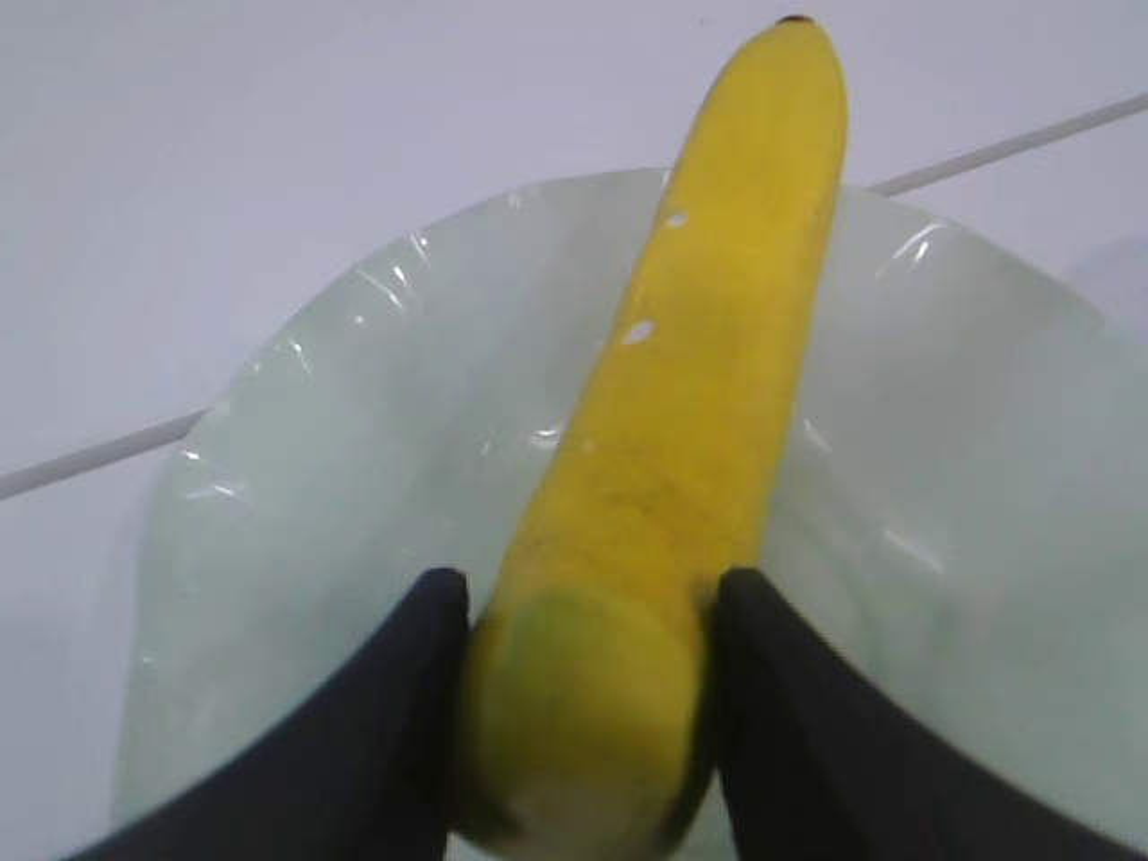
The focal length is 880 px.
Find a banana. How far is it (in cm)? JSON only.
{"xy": [583, 763], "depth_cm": 8.9}
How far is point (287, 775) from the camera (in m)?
0.07
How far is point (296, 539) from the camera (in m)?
0.19
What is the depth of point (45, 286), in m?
0.29
